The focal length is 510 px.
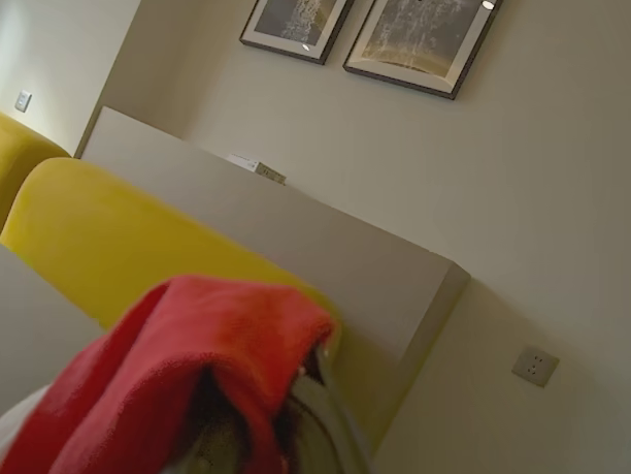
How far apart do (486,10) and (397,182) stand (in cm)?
58.6

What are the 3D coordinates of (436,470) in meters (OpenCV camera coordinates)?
(0.300, 0.586, 1.326)

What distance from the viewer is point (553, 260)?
1.357 metres

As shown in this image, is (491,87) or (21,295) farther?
(491,87)

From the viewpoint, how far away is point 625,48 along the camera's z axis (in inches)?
54.98

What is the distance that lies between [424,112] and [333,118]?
306 mm

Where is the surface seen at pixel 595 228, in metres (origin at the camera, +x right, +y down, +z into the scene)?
(0.690, -0.021, 1.336)

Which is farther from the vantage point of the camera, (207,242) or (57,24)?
(57,24)

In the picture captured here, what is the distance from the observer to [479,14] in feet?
5.232

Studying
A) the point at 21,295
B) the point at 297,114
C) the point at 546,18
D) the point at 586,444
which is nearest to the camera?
the point at 21,295

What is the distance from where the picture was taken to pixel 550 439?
126.6 centimetres

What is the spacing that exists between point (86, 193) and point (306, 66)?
0.913 meters

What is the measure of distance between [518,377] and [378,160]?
73.2cm

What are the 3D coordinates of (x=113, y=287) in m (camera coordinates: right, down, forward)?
(-0.500, 0.127, 1.222)

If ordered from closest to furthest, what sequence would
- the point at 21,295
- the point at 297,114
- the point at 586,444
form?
the point at 21,295
the point at 586,444
the point at 297,114

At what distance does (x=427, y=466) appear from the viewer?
1.337 metres

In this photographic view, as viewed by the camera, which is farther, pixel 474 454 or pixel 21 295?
pixel 474 454

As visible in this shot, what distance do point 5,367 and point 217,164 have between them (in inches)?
33.95

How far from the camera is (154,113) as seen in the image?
6.912ft

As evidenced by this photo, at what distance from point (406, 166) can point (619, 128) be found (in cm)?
54.6

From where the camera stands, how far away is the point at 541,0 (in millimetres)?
1520

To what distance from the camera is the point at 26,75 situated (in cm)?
209.1

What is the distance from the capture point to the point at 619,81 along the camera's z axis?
138.8 cm
